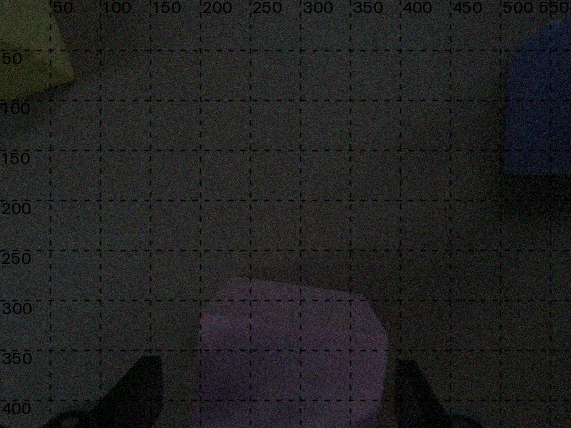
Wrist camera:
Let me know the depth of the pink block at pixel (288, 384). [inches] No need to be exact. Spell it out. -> Five inches.
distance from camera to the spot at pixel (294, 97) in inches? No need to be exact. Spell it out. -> Seven inches.
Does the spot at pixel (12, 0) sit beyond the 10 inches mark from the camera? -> No.
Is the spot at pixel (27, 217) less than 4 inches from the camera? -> No.
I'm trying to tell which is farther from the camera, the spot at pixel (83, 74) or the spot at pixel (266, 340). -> The spot at pixel (83, 74).
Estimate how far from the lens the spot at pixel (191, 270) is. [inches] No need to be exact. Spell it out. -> Seven inches.
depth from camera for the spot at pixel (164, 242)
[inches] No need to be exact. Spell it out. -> Seven inches.
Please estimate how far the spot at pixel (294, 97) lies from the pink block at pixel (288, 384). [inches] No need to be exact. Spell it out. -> Five inches.
